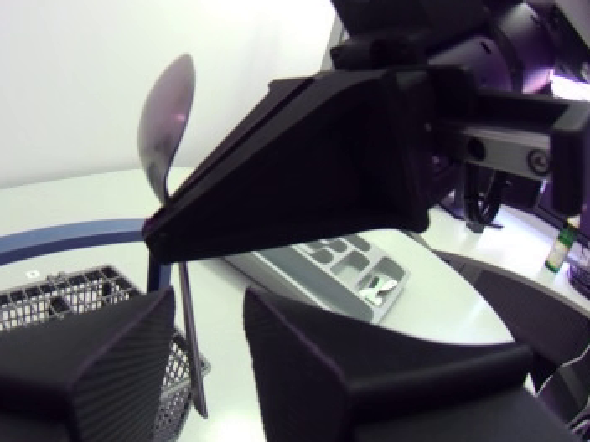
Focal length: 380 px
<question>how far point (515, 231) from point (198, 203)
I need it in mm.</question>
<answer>approximately 1741mm</answer>
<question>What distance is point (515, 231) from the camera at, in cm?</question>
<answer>approximately 150.4cm</answer>
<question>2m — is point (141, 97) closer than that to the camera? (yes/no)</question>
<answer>yes</answer>
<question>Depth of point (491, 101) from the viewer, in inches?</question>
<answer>approximately 3.6in</answer>
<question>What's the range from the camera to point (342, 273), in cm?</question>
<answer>approximately 68.2cm</answer>
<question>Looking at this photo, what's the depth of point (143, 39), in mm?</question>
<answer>approximately 688mm</answer>
